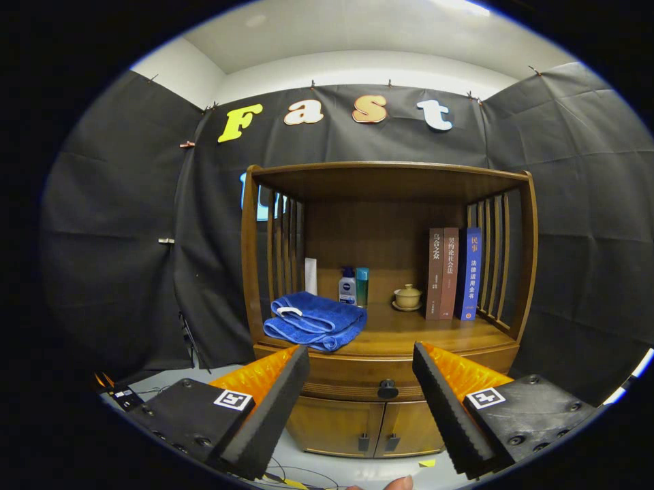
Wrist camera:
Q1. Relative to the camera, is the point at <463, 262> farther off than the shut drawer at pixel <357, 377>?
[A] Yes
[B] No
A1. A

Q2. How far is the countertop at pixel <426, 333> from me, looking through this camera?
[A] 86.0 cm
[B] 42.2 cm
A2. B

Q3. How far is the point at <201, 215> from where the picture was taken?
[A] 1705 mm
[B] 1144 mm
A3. B

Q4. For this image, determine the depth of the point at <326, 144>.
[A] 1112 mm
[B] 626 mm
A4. A

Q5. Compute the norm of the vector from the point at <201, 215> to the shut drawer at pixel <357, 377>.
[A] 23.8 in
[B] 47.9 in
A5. B

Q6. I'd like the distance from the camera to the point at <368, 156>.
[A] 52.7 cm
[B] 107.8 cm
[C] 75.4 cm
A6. B

